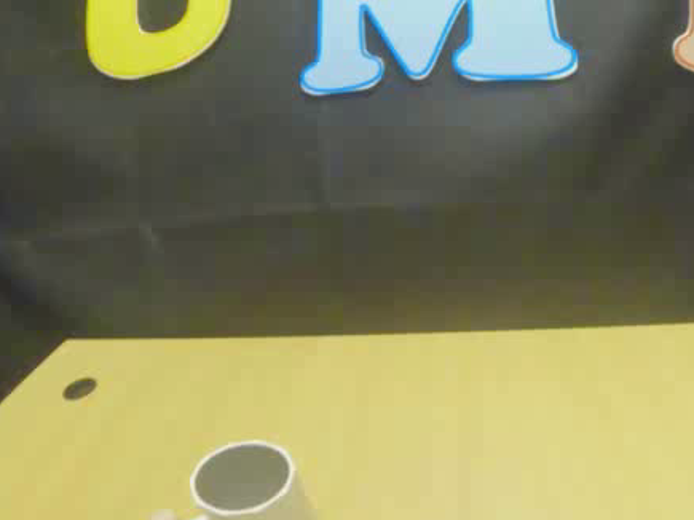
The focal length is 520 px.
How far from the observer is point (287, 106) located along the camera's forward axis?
63.9 centimetres

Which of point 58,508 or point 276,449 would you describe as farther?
point 58,508

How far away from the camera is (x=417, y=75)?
0.590 metres

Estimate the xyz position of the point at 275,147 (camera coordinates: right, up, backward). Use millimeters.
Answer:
(-99, 168, -659)

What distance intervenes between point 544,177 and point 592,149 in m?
0.073

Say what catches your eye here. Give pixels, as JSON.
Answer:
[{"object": "cup", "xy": [254, 504]}]

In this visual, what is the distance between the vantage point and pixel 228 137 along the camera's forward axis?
667 millimetres

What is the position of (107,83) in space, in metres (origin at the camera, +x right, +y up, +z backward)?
(-0.379, 0.310, -0.679)

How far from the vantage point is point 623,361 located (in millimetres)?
510

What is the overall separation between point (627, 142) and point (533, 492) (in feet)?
1.560

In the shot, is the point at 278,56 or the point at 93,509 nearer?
the point at 93,509

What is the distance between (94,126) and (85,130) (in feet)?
0.068

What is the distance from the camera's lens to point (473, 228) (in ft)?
2.066

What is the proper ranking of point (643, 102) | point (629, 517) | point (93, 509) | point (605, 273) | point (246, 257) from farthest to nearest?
1. point (246, 257)
2. point (605, 273)
3. point (643, 102)
4. point (93, 509)
5. point (629, 517)

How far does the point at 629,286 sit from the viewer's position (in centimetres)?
60.7

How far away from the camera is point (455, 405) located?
0.490 meters

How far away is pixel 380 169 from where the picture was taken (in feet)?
2.082

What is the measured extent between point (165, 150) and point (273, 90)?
18.4cm
